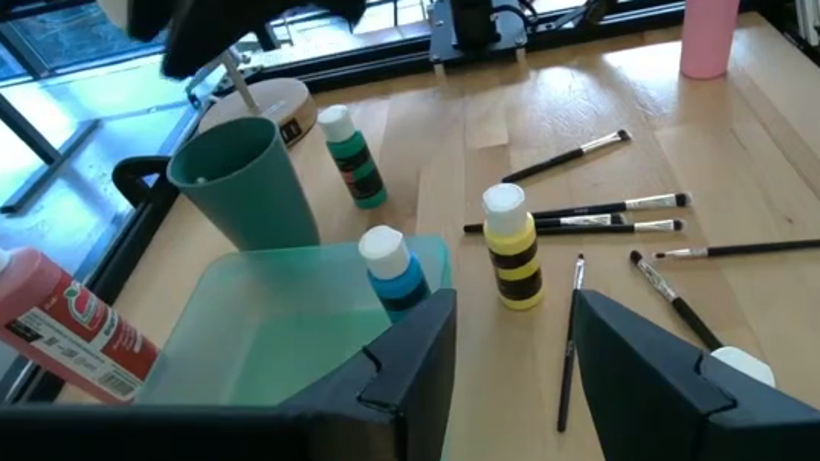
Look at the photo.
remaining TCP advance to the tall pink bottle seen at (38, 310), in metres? 0.159 metres
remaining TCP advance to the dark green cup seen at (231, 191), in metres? 0.241 metres
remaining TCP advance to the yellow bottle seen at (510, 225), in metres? 0.195 metres
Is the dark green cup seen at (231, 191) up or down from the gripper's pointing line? down
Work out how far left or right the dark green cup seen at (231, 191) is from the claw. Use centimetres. left by 18.0 centimetres
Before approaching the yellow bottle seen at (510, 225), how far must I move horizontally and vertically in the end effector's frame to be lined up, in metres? right by 0.015 metres and down by 0.050 metres
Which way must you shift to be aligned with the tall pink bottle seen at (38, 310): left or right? left
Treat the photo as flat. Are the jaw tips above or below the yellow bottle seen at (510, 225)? below
